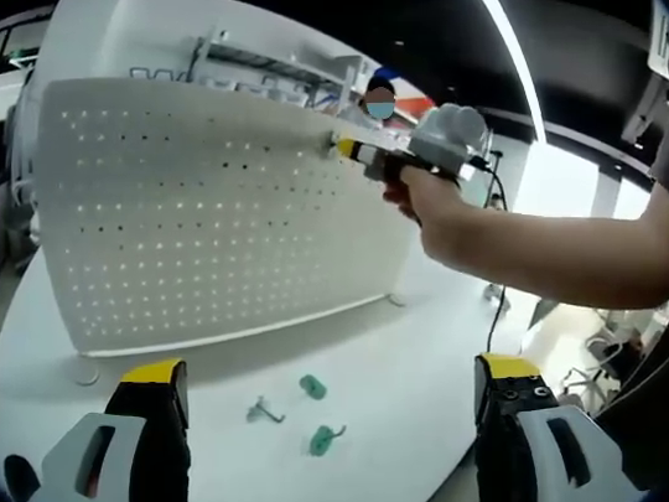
So how far away from us is the spot at pixel (x=394, y=70) in this picture? Round it.
=> I'd say 325 centimeters.
I want to know how far the spot at pixel (x=226, y=108) is from the spot at pixel (x=283, y=451). Round it.
=> I'd say 41 centimeters.
Which is farther from the spot the photo was taken from, the spot at pixel (x=255, y=32) or the spot at pixel (x=226, y=108)?
=> It would be the spot at pixel (x=255, y=32).
At what distance from the camera does the spot at pixel (x=445, y=81) appear? Round it.
=> That's 319 centimeters.
How far off is the spot at pixel (x=283, y=451) from whoever took this picture? Round it.
=> Estimated at 25 centimeters.
How much distance separates the camera from the spot at pixel (x=394, y=348)? Round it.
=> About 49 centimeters from the camera.
